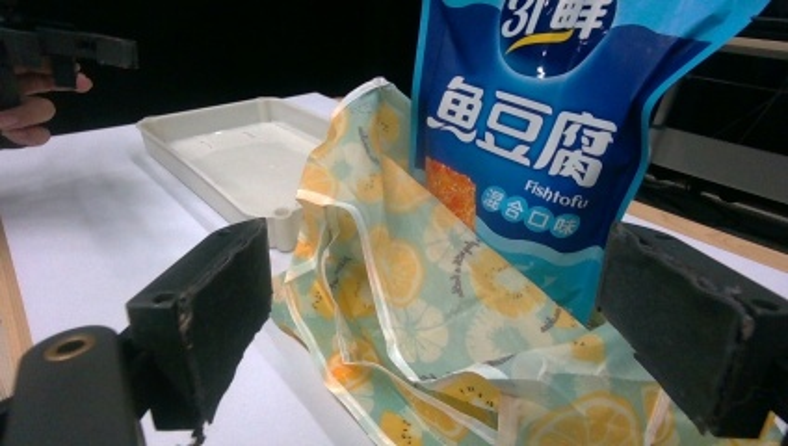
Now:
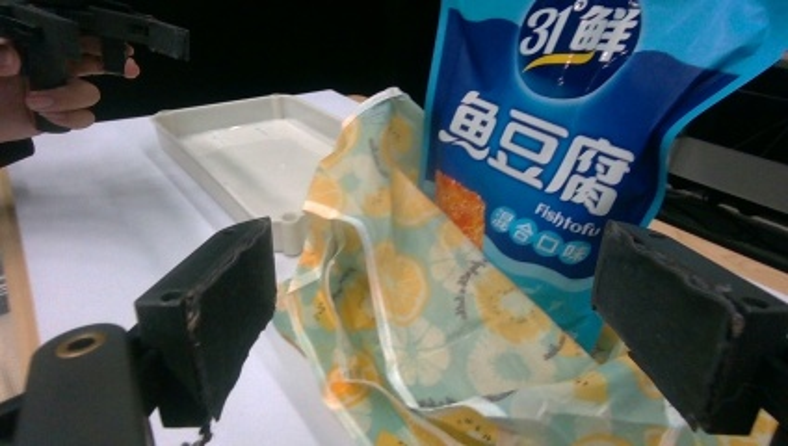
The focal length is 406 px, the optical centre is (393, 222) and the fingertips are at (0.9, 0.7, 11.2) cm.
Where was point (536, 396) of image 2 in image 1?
[535, 358]
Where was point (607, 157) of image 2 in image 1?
[591, 129]
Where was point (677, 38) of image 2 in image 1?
[651, 11]
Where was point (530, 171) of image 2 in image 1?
[518, 150]
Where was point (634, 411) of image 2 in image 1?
[631, 370]
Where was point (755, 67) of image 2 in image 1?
[725, 34]
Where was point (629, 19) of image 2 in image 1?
out of view
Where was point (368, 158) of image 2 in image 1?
[359, 146]
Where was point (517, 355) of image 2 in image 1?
[514, 329]
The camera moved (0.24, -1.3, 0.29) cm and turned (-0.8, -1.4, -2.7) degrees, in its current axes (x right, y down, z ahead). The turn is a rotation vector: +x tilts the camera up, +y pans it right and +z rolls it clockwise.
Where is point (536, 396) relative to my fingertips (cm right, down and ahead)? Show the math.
Same point in image 1: (535, 358)
Lens distortion: small
Without the rotation = (535, 358) rotated by (0.8, 1.4, 2.7) degrees = (539, 360)
Parallax in y = 360 − 396 = -36 px
Pixels from centre = 360 − 222 = 138 px
Depth = (focal length × move down − pixels from centre × move ahead) / parallax = (406 × (-1.3) − 138 × 0.29) / (-36) = (-527.8 − 40.02) / (-36) = -567.82 / (-36) = 15.8 cm
Right of the camera = (x − centre x) × depth / focal length = (536 − 393) × 15.8 / 406 = 5.6 cm
Down from the camera = (y − centre y) × depth / focal length = (396 − 222) × 15.8 / 406 = 6.8 cm
Offset = (right, down, depth) − fingertips = (5.6, 6.8, 15.8) − (0.9, 0.7, 11.2) = (4.7, 6.1, 4.6) cm
Would the fingertips close on that exact spot? no
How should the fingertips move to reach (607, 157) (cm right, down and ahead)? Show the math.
Same point in image 1: (591, 129)
Lens distortion: small
Without the rotation = (591, 129) rotated by (0.8, 1.4, 2.7) degrees = (608, 132)
Parallax in y = 132 − 157 = -25 px
Pixels from centre = 132 − 222 = -90 px
Depth = (focal length × move down − pixels from centre × move ahead) / parallax = (406 × (-1.3) − (-90) × 0.29) / (-25) = (-527.8 − (-26.1)) / (-25) = -501.7 / (-25) = 20.1 cm
Right of the camera = (x − centre x) × depth / focal length = (607 − 393) × 20.1 / 406 = 10.6 cm
Down from the camera = (y − centre y) × depth / focal length = (157 − 222) × 20.1 / 406 = -3.2 cm
Offset = (right, down, depth) − fingertips = (10.6, -3.2, 20.1) − (0.9, 0.7, 11.2) = (9.7, -3.9, 8.9) cm
Would the fingertips close on that exact spot? no
